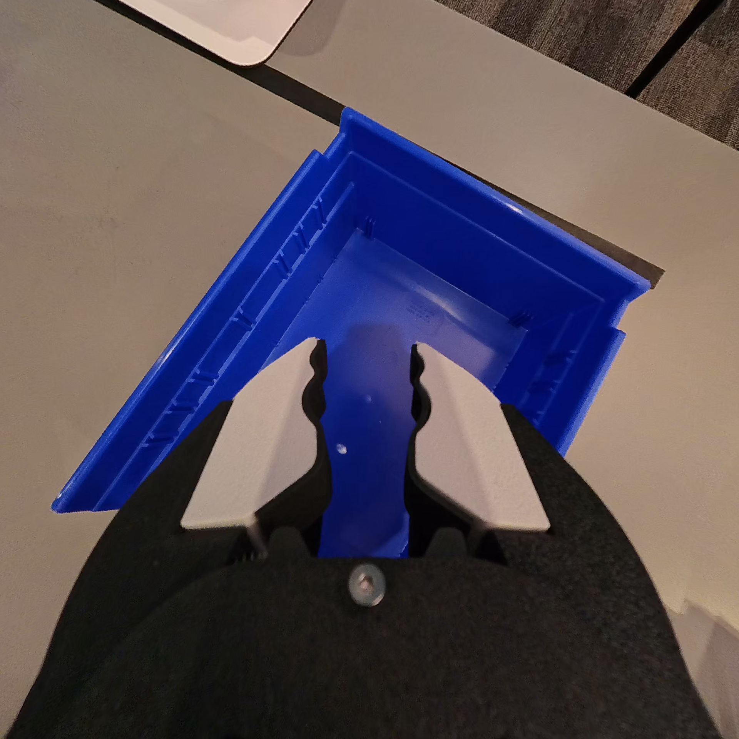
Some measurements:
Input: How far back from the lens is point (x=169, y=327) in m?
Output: Around 0.274 metres
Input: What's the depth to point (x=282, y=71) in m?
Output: Around 0.308 metres
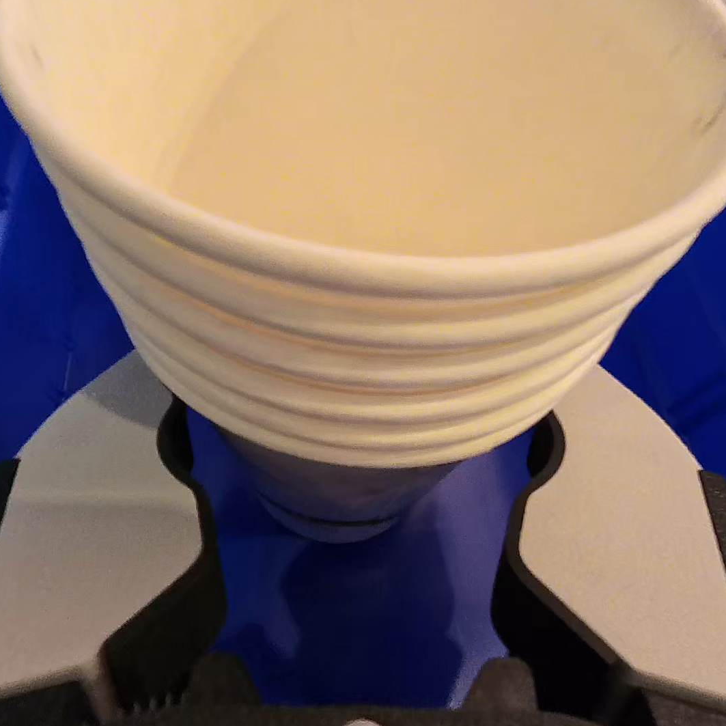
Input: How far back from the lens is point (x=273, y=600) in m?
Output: Around 0.169 metres
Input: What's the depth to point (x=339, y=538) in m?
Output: Around 0.166 metres
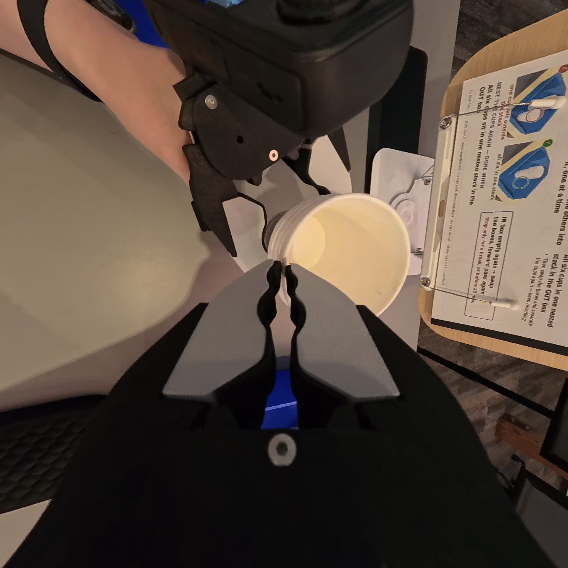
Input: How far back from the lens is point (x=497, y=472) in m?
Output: Around 2.378 metres
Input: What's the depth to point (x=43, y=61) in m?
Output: Around 0.166 metres
